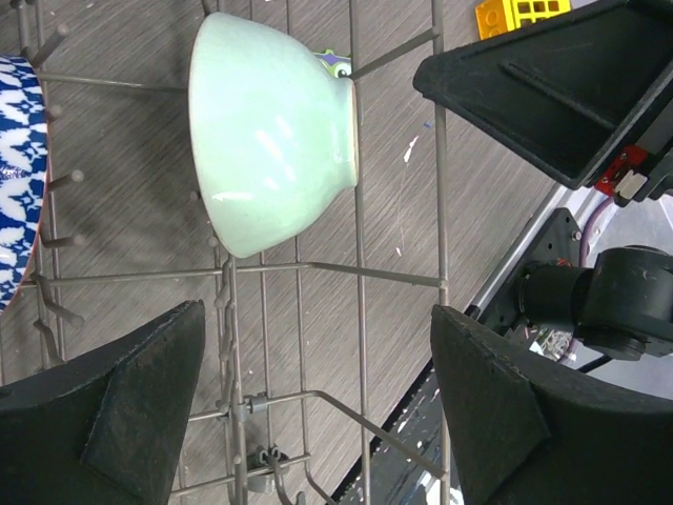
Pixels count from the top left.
The range offset of pixel (410, 315) beyond pixel (508, 137) is 222 mm.
The range offset of pixel (488, 142) beyond pixel (563, 47) is 277 mm.
The range offset of pixel (331, 20) beyond pixel (598, 79) is 191 mm.
The depth of pixel (100, 420) is 78 mm.
Pixel (488, 142) lies at a distance from pixel (563, 47) of about 287 mm.
